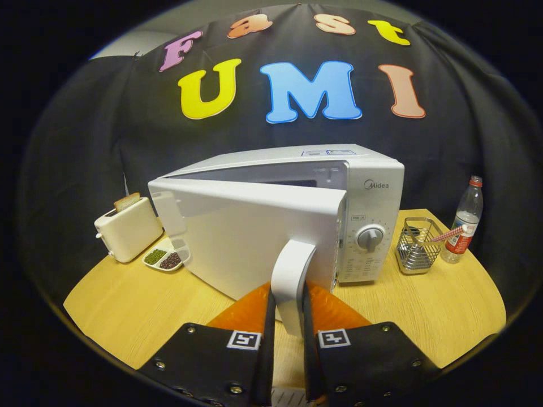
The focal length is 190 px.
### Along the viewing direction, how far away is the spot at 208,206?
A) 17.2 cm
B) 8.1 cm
A

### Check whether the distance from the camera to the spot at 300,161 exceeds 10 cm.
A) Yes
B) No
A

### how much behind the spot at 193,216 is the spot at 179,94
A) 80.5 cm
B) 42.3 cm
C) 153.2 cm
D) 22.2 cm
B

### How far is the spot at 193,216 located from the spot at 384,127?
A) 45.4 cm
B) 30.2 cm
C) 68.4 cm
C

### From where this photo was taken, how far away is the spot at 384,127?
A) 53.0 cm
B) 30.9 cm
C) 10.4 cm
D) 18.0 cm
A

